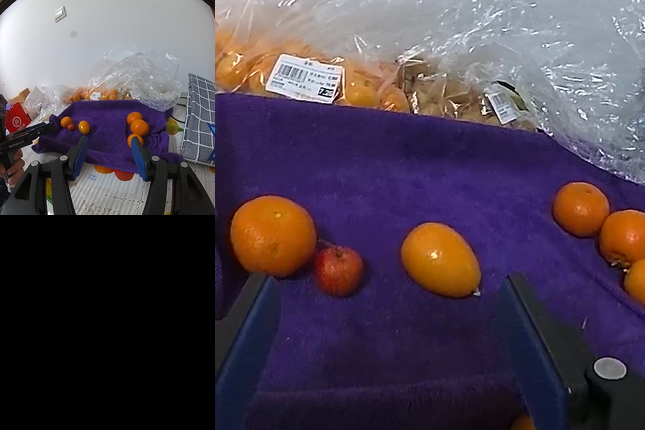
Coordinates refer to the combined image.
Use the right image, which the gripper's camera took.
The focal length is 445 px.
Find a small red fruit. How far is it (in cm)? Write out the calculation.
Position in the image: (336, 270)
Edges: (331, 295), (343, 246)
Size in the image = √((343 − 331)² + (295 − 246)²) = 50 px
Physical size ≈ 2.3 cm
Depth = focal length × physical size ÷ size in the image = 445 × 2.3 ÷ 50 = 20.5 cm
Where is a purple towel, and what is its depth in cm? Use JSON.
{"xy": [380, 346], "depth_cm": 18.5}
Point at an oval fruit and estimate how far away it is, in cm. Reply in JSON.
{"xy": [439, 261], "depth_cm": 20.8}
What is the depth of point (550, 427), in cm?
7.1
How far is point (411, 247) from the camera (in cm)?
21.5
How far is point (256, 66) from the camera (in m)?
0.356
